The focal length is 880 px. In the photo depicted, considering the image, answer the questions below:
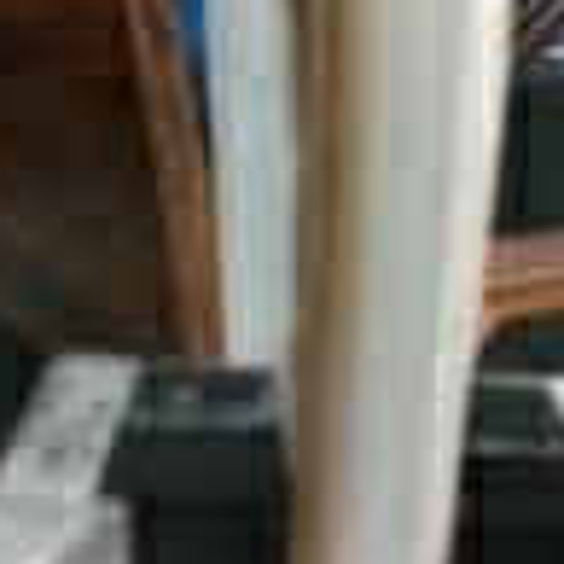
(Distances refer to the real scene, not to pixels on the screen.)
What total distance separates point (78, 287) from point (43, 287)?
0.55 inches

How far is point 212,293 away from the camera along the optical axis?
22.3 centimetres

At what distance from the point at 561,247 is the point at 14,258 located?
0.733 feet

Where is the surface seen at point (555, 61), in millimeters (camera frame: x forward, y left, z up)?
(363, -111, 90)

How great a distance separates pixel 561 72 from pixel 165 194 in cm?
21.0

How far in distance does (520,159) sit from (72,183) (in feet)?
0.611

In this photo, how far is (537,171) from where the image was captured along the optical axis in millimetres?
363

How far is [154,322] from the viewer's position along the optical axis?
14.37 inches

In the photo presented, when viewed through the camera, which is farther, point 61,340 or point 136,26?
point 61,340

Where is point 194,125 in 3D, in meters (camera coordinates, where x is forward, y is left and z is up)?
(0.230, 0.023, 0.041)

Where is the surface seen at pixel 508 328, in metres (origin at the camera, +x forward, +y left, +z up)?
(0.374, -0.097, -0.020)

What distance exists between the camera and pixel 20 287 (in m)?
0.366

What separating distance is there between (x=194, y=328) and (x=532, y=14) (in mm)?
210

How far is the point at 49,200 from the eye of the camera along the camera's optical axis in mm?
371

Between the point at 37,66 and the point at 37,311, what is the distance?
0.101 m

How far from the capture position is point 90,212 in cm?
37.1

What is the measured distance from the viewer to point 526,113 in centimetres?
36.8

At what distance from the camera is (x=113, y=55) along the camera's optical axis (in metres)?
0.373

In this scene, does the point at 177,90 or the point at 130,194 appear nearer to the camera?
the point at 177,90

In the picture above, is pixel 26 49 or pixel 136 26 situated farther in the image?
pixel 26 49

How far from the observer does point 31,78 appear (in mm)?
377
